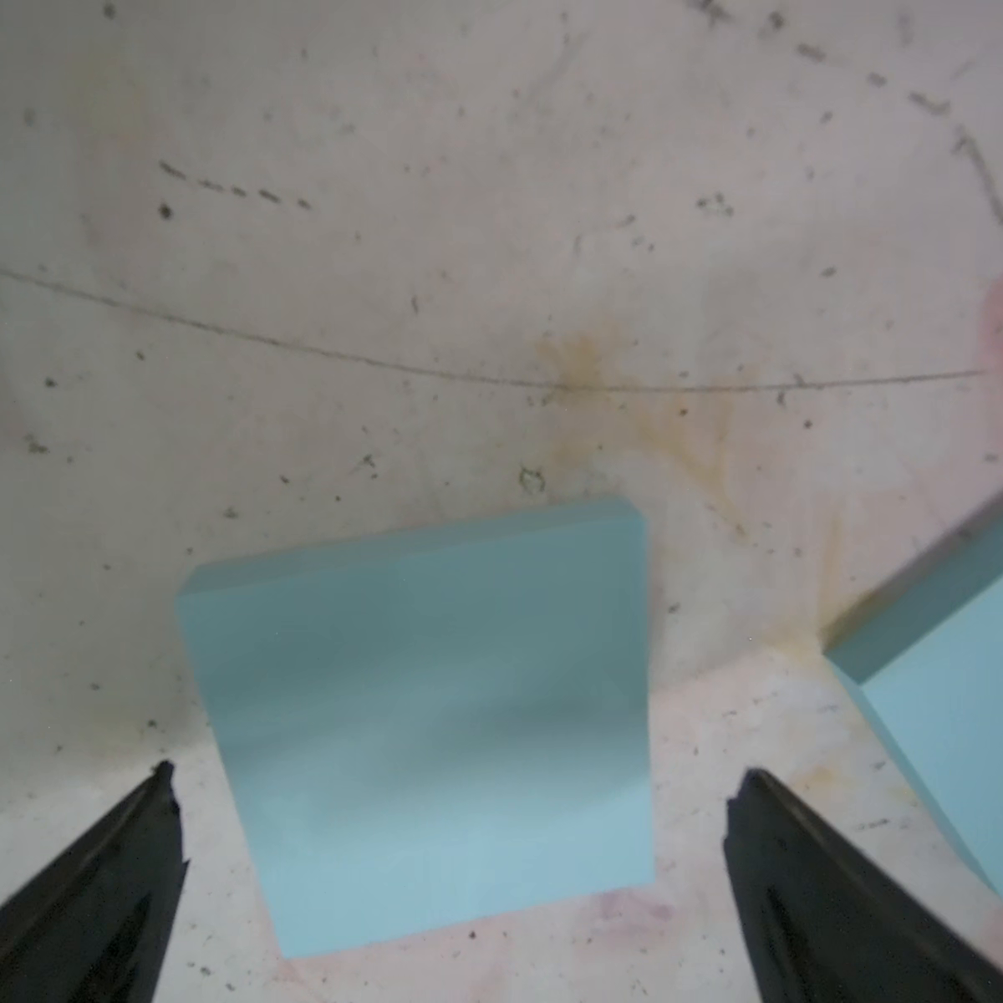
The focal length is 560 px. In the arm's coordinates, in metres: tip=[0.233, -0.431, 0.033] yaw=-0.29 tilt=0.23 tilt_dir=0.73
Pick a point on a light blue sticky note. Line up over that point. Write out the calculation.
Light blue sticky note: at (420, 670)
Spot straight below the gripper: (452, 766)
Gap right in the image ≈ -0.006 m
Gap up in the image ≈ 0.020 m
Image right, in the arm's axes = (cos(yaw), sin(yaw)) = (cos(-0.29), sin(-0.29)) = (0.958, -0.286)
Image up, in the arm's axes = (-sin(yaw), cos(yaw)) = (0.286, 0.958)
Move = gap right × image right + gap up × image up = -0.006 × (0.958, -0.286) + 0.020 × (0.286, 0.958) = (0.000, 0.021) m
Goal = tip + move = (0.233, -0.431) + (0.000, 0.021) = (0.233, -0.410) m
Length of the move = √(0.000² + 0.021²) = 0.021 m
Lined up before moving (within 0.02 m)? 0.021 ≥ 0.02, so no
